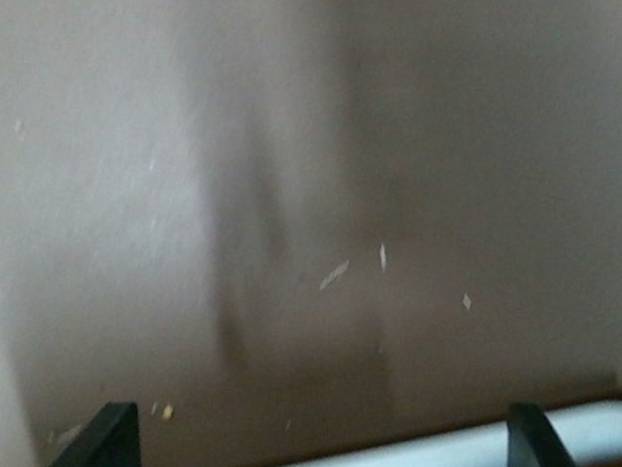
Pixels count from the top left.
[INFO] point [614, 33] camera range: 279mm
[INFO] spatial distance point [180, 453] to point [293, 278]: 100mm
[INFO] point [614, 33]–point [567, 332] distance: 148mm
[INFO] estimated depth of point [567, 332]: 310mm
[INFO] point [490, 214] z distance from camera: 295mm
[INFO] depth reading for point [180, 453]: 311mm
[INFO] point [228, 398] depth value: 306mm
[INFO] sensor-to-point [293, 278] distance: 296mm
